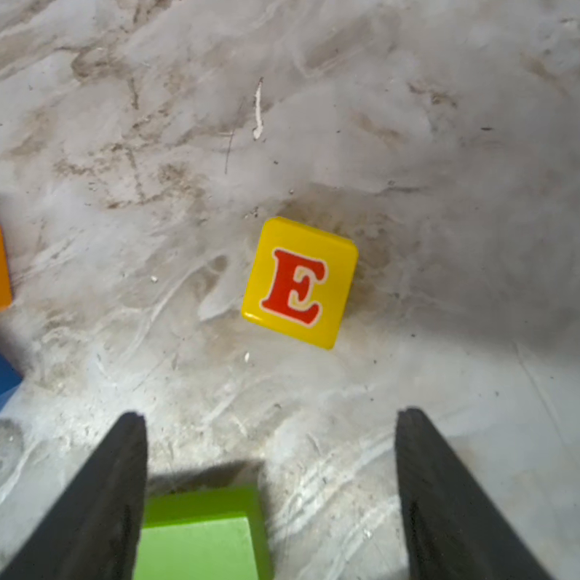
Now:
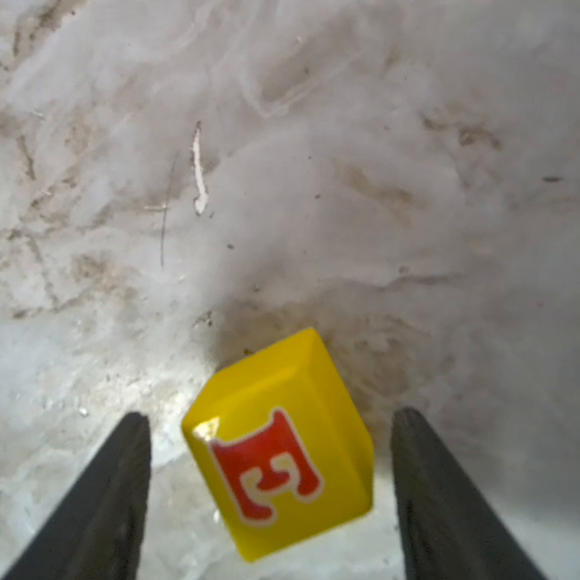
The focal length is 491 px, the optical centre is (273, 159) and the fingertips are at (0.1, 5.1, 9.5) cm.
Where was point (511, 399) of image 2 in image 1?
[455, 270]
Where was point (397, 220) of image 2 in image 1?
[389, 149]
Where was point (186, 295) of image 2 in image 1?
[241, 195]
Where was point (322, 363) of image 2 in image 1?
[336, 232]
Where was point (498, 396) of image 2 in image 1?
[447, 268]
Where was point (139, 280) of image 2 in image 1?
[207, 183]
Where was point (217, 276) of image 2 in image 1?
[264, 183]
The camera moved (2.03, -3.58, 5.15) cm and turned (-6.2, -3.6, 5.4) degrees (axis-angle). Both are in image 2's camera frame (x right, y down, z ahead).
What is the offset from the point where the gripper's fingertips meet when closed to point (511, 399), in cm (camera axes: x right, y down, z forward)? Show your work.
Same point in image 1: (455, 270)
Lens distortion: small
Without the rotation = (455, 270) rotated by (6.2, 3.6, -5.4) degrees = (495, 198)
Shift in y = 198 − 399 = -201 px
Pixels from centre = 198 − 159 = 39 px
Depth = (focal length × move down − pixels from centre × move ahead) ÷ shift = (491 × (-3.58) − 39 × 5.15) ÷ (-201) = (-1757.78 − 200.85) ÷ (-201) = -1958.63 ÷ (-201) = 9.7 cm
Right of the camera ≈ 4.8 cm
Down from the camera ≈ 4.5 cm
From the fingertips = (right, down, depth) − fingertips = (4.8, 4.5, 9.7) − (0.1, 5.1, 9.5) = (4.7, -0.6, 0.2) cm
Between the fingers? maybe
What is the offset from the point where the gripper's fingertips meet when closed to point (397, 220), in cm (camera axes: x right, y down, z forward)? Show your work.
Same point in image 1: (389, 149)
Lens distortion: small
Without the rotation = (389, 149) rotated by (6.2, 3.6, -5.4) degrees = (419, 82)
Shift in y = 82 − 220 = -138 px
Pixels from centre = 82 − 159 = -77 px
Depth = (focal length × move down − pixels from centre × move ahead) ÷ shift = (491 × (-3.58) − (-77) × 5.15) ÷ (-138) = (-1757.78 − (-396.55)) ÷ (-138) = -1361.23 ÷ (-138) = 9.9 cm
Right of the camera = (x − centre x) × depth ÷ focal length = (397 − 273) × 9.9 ÷ 491 = 2.5 cm
Down from the camera = (y − centre y) × depth ÷ focal length = (220 − 159) × 9.9 ÷ 491 = 1.2 cm
From the fingertips = (right, down, depth) − fingertips = (2.5, 1.2, 9.9) − (0.1, 5.1, 9.5) = (2.4, -3.9, 0.4) cm
Between the fingers? no
